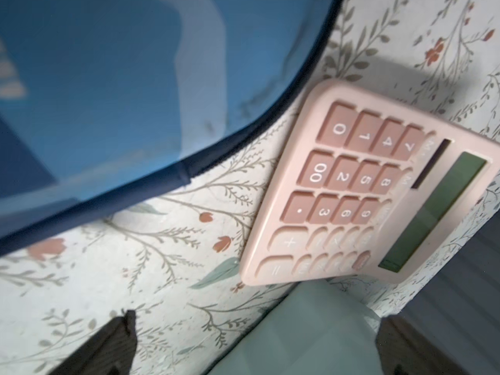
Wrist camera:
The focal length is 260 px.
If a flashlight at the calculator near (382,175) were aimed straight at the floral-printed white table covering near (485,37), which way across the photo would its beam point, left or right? right
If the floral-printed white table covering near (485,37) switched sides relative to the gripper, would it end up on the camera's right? no
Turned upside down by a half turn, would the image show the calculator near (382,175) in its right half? no
